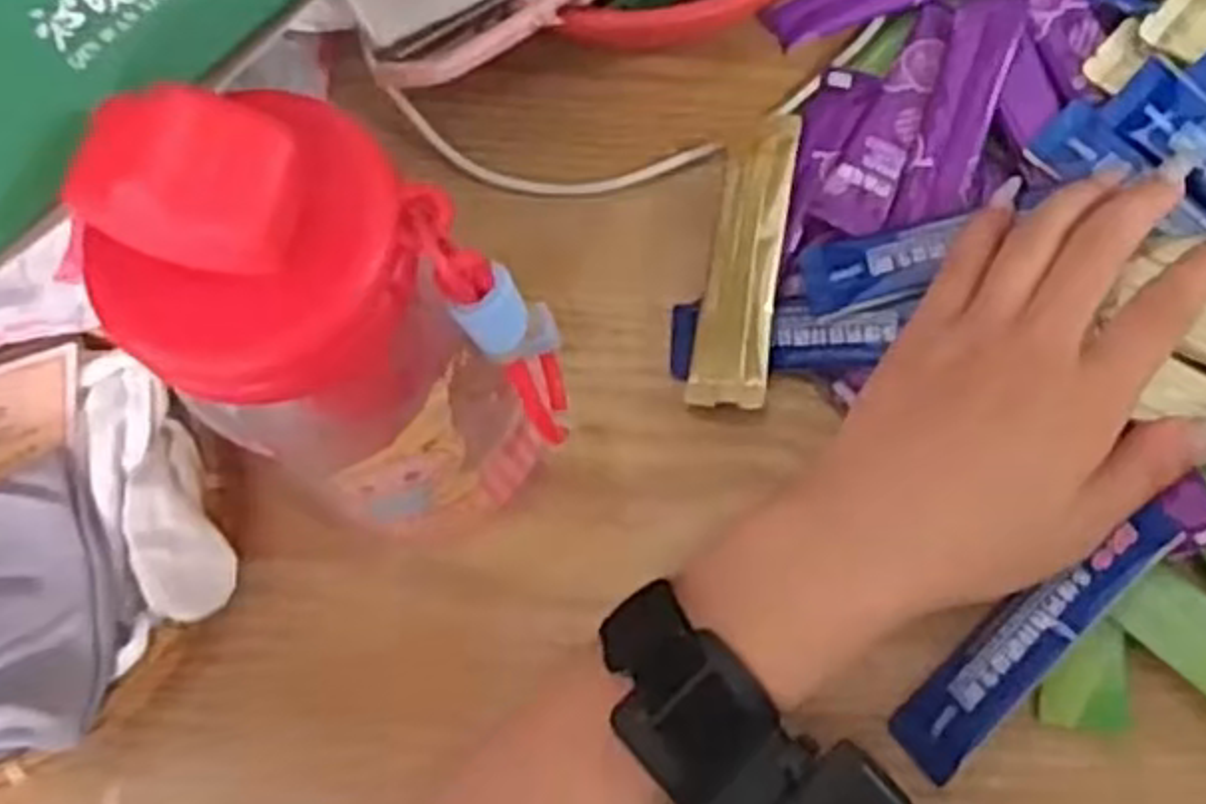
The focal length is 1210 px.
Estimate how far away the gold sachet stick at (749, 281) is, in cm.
40.6
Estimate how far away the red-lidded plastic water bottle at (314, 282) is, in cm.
29.7
